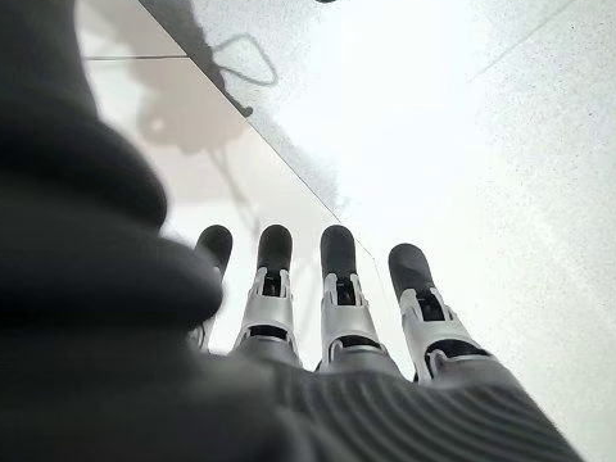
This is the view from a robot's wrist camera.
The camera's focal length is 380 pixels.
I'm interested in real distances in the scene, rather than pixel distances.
> distance from the spot at (383, 241) to the spot at (442, 10)? No need to be exact.
approximately 37 cm
> What is the depth value of the spot at (555, 213)? No need to be exact.
approximately 70 cm
> How far off is the spot at (442, 10) from whoever took this picture? No need to be exact.
approximately 57 cm
> What depth would a depth sensor at the camera report for the spot at (334, 3)? No need to be exact.
approximately 57 cm
> Not the pixel distance, the real one: how far is the spot at (515, 248) from the spot at (555, 213)? No need to be exact.
approximately 8 cm
> how far apart the spot at (383, 4) and the spot at (362, 241)
No need to be exact.
approximately 38 cm
> Tell me: the spot at (362, 241) or the spot at (383, 4), which is nearer the camera?
the spot at (383, 4)
